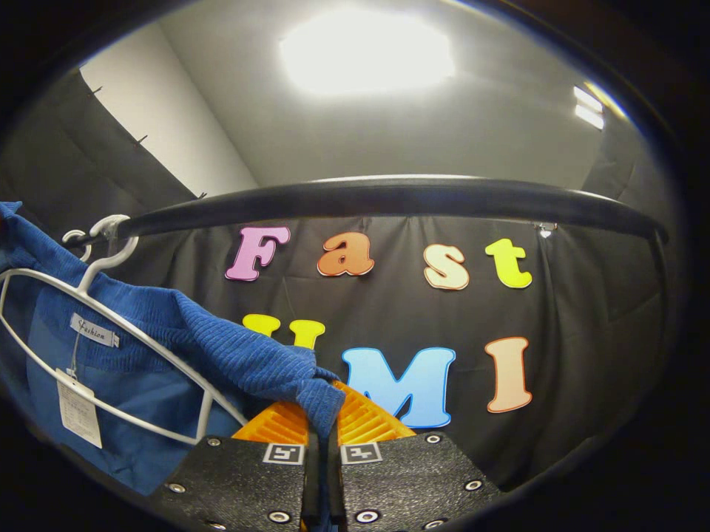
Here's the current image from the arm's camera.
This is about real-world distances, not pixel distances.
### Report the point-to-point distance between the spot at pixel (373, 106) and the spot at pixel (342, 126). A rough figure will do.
36 cm

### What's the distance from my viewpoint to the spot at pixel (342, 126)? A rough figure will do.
175 cm

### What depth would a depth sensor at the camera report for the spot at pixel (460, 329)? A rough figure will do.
69 cm

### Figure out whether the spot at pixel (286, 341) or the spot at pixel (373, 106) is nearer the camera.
The spot at pixel (286, 341)

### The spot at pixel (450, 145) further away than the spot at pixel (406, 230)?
Yes

